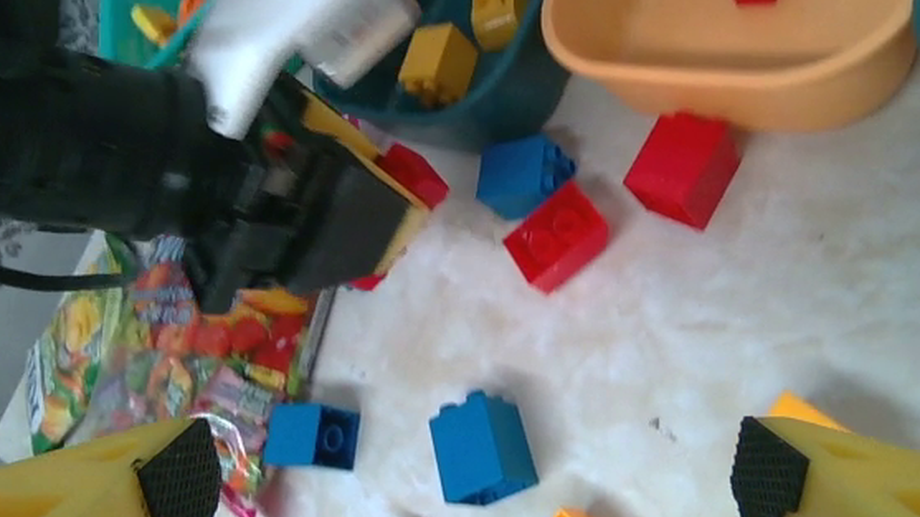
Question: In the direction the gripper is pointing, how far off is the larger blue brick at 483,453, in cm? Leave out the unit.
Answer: 13.7

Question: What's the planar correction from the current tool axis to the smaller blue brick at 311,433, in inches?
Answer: 3.4 to the left, then 7.2 down

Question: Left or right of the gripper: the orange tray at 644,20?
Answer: right

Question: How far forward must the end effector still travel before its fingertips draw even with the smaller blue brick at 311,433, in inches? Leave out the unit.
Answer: 7.3

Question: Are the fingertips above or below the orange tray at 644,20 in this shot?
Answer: below

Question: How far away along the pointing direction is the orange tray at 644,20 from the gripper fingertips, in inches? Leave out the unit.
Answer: 11.9

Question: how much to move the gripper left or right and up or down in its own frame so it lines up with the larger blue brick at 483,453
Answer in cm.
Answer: 0.4 to the right, then 14.6 down

